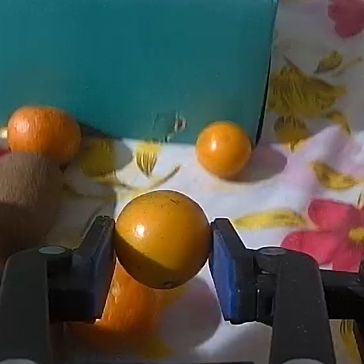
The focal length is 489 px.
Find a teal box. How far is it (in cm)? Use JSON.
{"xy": [63, 58], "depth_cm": 27.7}
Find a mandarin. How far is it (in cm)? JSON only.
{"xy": [44, 134], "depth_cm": 27.3}
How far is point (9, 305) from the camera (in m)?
0.07
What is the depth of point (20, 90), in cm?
29.7
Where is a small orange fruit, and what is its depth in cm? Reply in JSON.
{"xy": [223, 150], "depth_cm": 27.7}
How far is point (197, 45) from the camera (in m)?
0.26
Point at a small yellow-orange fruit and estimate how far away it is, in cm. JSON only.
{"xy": [162, 238], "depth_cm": 12.0}
